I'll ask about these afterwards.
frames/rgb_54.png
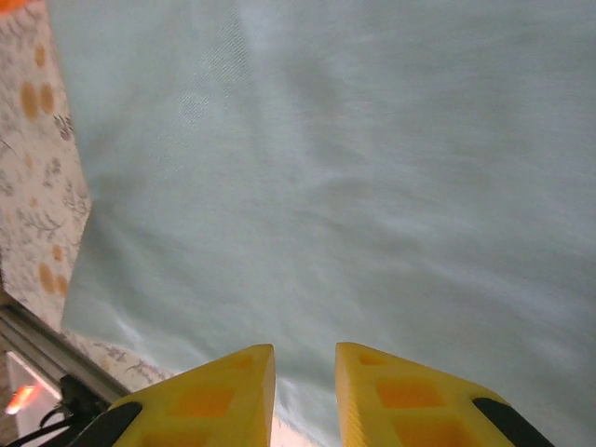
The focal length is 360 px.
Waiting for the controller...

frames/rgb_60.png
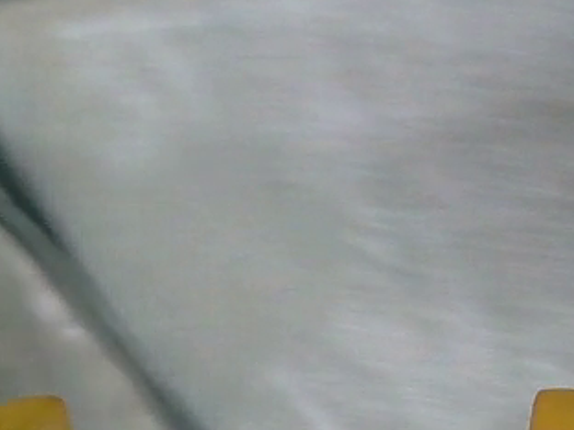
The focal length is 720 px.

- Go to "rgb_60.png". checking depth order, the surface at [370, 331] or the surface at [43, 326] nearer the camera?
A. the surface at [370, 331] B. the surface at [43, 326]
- A.
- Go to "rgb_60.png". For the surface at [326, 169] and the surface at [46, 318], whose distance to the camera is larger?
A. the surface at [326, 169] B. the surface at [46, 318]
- B.
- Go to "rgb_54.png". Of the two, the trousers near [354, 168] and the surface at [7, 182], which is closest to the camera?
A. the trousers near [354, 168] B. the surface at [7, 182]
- A.
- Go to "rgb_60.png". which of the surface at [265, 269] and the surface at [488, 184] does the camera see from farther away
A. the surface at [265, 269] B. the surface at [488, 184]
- A.
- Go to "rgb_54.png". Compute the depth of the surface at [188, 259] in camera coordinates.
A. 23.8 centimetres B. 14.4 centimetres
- A.
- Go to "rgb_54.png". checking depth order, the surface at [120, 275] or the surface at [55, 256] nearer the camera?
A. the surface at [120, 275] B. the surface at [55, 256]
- A.
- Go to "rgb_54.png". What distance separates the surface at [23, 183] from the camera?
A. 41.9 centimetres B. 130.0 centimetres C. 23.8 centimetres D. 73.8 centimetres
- A.
